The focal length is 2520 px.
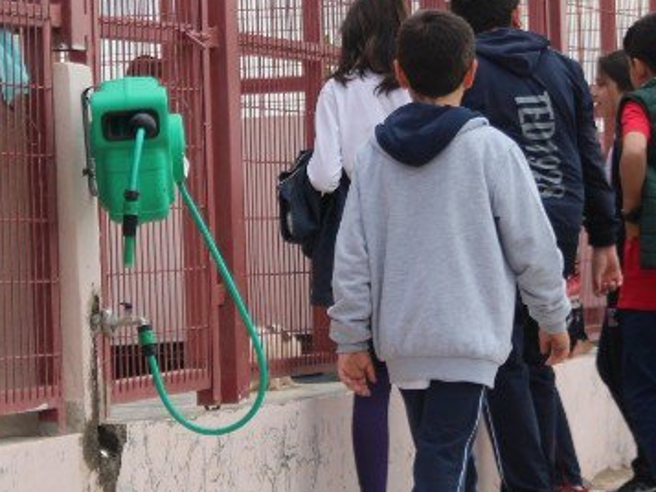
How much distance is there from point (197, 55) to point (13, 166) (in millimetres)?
1323

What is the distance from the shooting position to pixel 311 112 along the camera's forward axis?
29.9ft

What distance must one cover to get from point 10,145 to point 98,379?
76 cm

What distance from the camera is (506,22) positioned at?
8573 mm

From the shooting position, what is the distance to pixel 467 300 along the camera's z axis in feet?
20.8

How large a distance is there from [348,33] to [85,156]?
1.42 meters

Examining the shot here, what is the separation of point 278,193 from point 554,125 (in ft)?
3.19

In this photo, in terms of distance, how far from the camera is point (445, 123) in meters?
6.40

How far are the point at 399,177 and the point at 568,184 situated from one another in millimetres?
2105

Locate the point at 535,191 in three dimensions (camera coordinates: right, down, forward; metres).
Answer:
(0.53, -0.14, 6.41)

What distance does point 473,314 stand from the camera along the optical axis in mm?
6340

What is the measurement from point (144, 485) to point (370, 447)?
1.10m

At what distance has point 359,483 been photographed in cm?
858

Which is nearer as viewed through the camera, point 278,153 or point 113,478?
point 113,478

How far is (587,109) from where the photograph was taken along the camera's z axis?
8566mm

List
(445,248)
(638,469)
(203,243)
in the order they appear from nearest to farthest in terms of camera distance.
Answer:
(445,248), (203,243), (638,469)

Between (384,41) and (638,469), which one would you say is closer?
(384,41)

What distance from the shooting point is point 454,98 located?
21.4ft

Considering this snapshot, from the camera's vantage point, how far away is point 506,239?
6451mm

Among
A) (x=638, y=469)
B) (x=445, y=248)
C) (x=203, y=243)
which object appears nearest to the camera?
(x=445, y=248)

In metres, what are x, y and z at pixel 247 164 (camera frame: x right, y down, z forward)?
(-0.28, -0.28, 8.59)

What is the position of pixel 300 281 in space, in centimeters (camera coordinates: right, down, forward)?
(-10, 13, 912)

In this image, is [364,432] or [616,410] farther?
[616,410]
